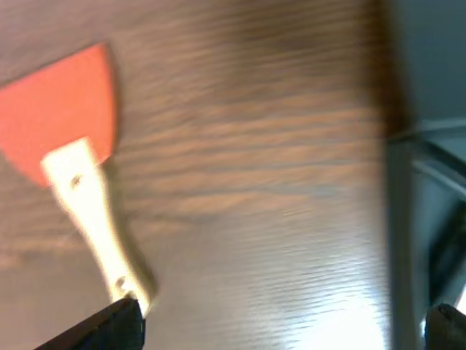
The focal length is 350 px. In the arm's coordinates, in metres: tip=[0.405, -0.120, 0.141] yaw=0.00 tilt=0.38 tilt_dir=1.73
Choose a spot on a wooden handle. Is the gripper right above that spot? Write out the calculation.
Wooden handle: at (70, 163)
Going straight down, the gripper lands at: (298, 227)
Offset right in the picture ≈ -0.155 m
Offset up in the picture ≈ 0.043 m
Picture right, in the arm's axes = (cos(yaw), sin(yaw)) = (cos(0.00), sin(0.00)) = (1.000, 0.000)
Picture up, in the arm's axes = (-sin(yaw), cos(yaw)) = (0.000, 1.000)
Move = offset right × picture right + offset up × picture up = -0.155 × (1.000, 0.000) + 0.043 × (0.000, 1.000) = (-0.155, 0.043) m
Target = tip + move = (0.405, -0.120) + (-0.155, 0.043) = (0.250, -0.077) m
Length of the move = √((-0.155)² + 0.043²) = 0.161 m
Lined up (within 0.02 m)? 0.161 ≥ 0.02, so no
